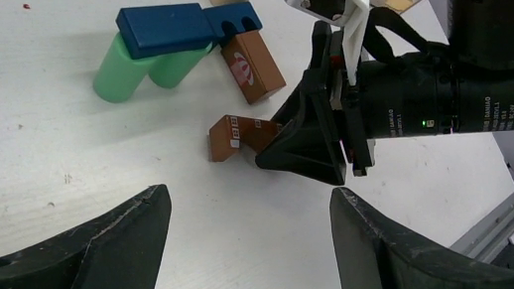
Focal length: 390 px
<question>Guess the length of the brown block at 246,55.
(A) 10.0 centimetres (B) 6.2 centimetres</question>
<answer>B</answer>
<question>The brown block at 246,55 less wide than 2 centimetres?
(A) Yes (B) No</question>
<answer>B</answer>
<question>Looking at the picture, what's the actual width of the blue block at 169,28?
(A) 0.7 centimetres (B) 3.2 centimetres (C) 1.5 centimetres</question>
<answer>B</answer>
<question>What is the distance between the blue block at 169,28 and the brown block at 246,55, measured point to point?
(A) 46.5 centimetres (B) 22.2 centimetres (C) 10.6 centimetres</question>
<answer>C</answer>
